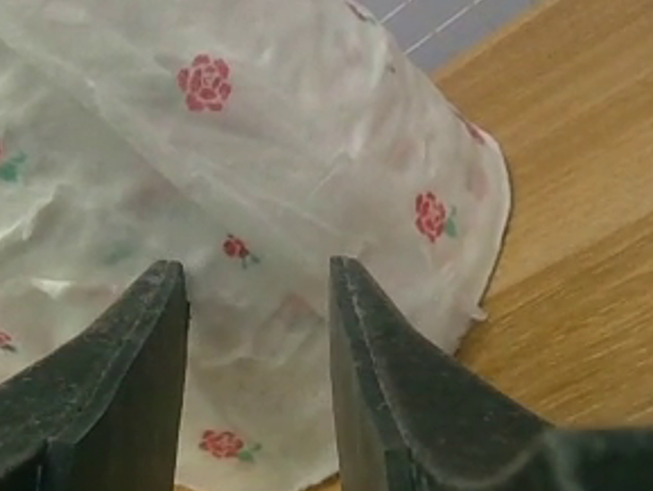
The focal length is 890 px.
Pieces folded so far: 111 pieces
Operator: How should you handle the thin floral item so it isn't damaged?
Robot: Gently, pinching a loose fold.
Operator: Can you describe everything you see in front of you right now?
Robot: A thin, whitish, slightly see-through item printed with red flowers and green leaves lies on a wood-grain surface. My two dark gripper fingers reach in from the bottom of the view. A grey patch with pale lines shows near the top right.
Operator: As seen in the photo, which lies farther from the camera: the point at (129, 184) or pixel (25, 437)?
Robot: the point at (129, 184)
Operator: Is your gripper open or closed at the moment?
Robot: It's open.
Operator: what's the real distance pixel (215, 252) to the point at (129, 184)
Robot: approx. 1.9 centimetres
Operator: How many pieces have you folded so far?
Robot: 111 pieces
